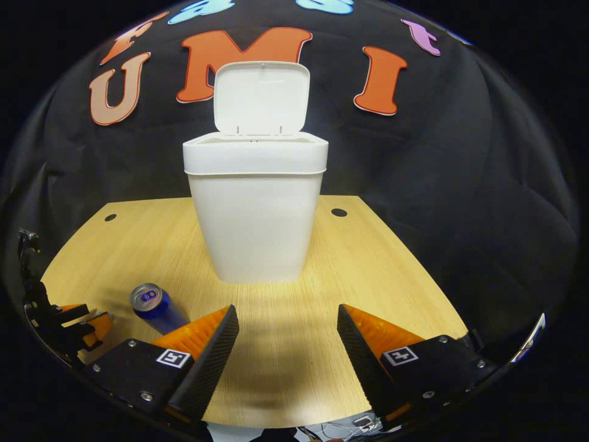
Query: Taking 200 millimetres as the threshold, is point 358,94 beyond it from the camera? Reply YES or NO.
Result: YES.
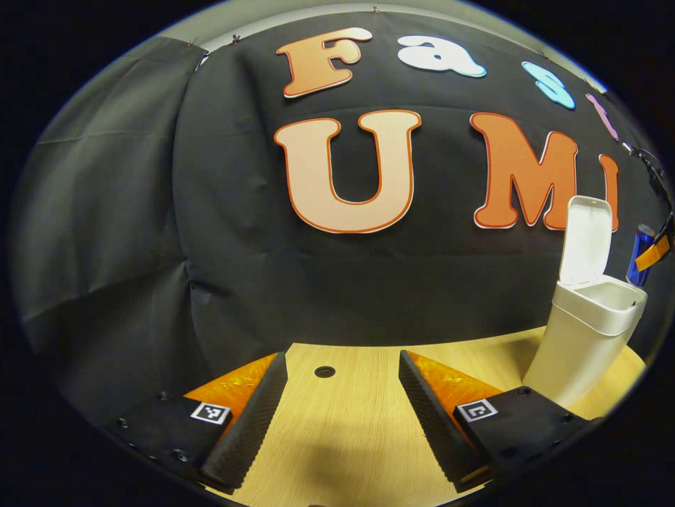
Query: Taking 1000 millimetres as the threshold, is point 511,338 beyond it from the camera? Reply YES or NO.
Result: NO.
